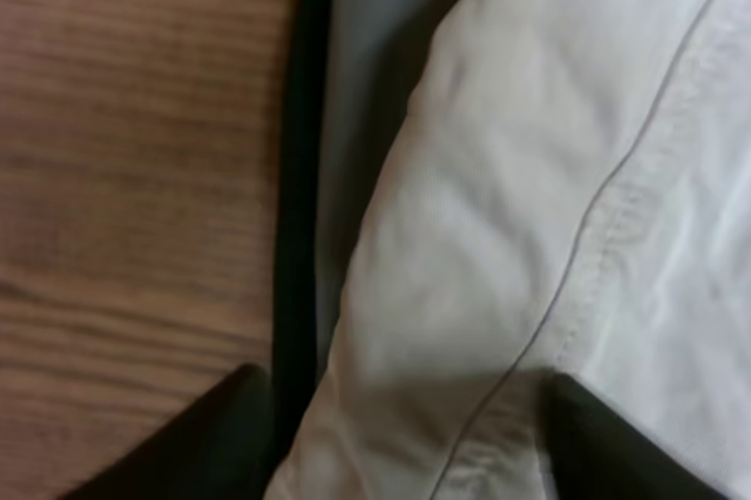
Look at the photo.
From the fingertips, how would one move along the gripper's axes to arrive at the cloth at x=552, y=235, in m? Answer: 0.027 m to the right, 0.024 m up and 0.015 m forward.
